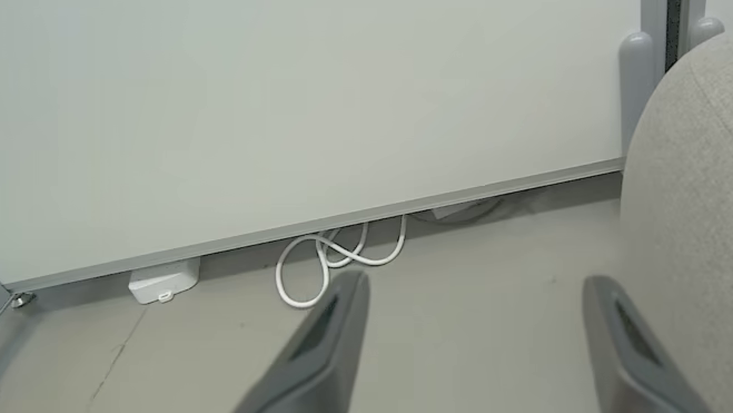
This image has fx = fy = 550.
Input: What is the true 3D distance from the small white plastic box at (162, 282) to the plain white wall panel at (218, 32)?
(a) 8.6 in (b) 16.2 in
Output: (b) 16.2 in
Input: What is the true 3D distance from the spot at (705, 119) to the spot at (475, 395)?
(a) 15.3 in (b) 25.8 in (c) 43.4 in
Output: (a) 15.3 in
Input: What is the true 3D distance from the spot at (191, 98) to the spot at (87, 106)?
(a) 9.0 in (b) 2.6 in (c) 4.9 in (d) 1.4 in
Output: (c) 4.9 in
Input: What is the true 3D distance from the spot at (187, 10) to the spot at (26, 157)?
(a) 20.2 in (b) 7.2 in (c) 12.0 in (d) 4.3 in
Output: (c) 12.0 in
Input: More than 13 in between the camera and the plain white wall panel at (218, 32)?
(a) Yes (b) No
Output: (a) Yes
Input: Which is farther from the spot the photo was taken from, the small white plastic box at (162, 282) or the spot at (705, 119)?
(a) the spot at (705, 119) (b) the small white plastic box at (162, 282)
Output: (b) the small white plastic box at (162, 282)
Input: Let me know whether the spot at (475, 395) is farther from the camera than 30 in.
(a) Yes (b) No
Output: (b) No
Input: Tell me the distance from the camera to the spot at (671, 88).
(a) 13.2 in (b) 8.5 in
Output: (a) 13.2 in
